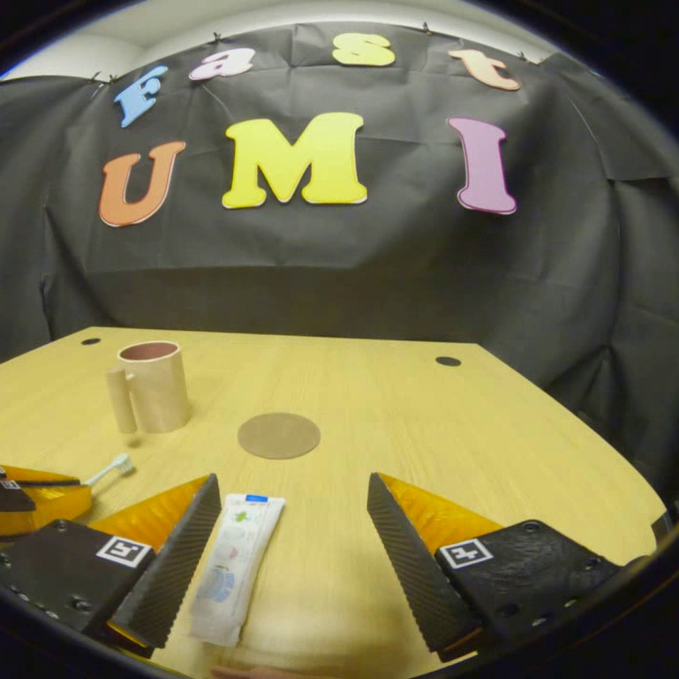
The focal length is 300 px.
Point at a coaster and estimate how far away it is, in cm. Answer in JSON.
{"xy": [279, 436], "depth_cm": 33.4}
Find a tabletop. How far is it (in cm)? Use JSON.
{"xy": [449, 442], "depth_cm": 30.7}
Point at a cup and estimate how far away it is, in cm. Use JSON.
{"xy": [155, 386], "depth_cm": 30.4}
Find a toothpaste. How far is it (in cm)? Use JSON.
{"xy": [237, 565], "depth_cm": 15.0}
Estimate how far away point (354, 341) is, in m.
0.681
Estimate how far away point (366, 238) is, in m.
0.626
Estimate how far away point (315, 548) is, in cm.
18.0
